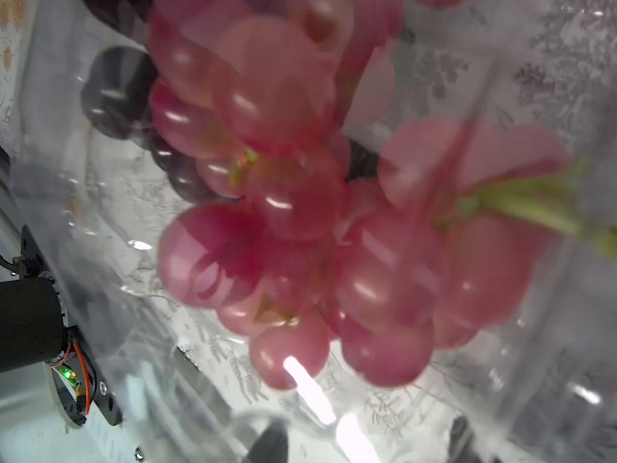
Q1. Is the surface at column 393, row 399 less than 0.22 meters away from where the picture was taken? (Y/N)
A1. Y

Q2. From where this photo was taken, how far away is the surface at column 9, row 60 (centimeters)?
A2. 38.7 centimeters

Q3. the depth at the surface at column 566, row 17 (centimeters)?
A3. 9.0 centimeters

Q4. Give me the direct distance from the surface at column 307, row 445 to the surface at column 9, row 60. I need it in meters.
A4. 0.434 meters

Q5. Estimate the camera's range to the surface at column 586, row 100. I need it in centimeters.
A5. 8.8 centimeters

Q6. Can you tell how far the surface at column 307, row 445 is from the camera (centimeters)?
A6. 16.5 centimeters

